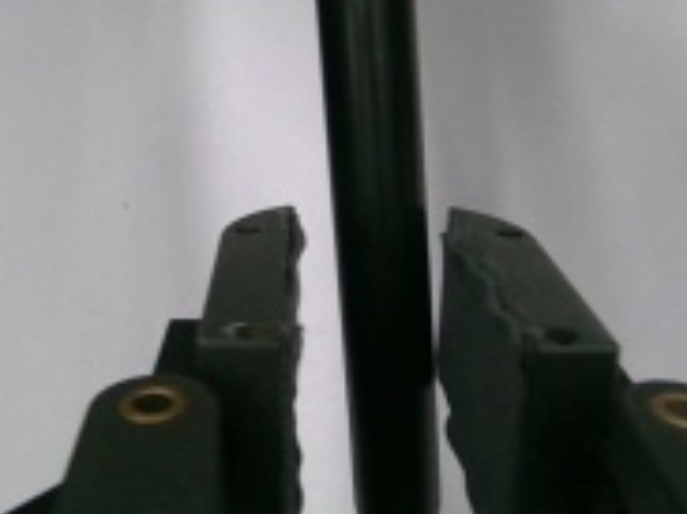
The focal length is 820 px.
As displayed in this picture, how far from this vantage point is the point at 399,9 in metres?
0.086

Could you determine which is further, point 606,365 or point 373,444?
point 373,444

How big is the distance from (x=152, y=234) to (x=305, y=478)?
0.203 ft

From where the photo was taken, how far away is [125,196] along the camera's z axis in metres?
0.182

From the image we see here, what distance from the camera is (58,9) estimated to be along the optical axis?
0.199 meters

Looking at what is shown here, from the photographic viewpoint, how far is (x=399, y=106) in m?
0.088

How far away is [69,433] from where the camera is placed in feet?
0.533

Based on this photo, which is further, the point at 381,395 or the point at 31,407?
the point at 31,407

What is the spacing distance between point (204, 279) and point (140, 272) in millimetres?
14

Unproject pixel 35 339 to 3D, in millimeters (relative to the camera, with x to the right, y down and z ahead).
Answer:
(-65, 17, 169)

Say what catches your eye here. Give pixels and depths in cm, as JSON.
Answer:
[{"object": "black handle", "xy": [381, 230], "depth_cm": 8.7}]

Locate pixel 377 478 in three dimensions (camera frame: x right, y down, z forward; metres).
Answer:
(0.003, 0.024, 0.089)

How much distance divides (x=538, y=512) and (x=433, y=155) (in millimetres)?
128

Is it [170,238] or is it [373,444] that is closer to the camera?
[373,444]

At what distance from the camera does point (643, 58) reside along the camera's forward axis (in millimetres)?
205

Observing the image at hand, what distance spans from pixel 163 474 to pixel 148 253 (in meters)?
0.126

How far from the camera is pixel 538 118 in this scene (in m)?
0.196

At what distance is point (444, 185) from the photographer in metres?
0.188
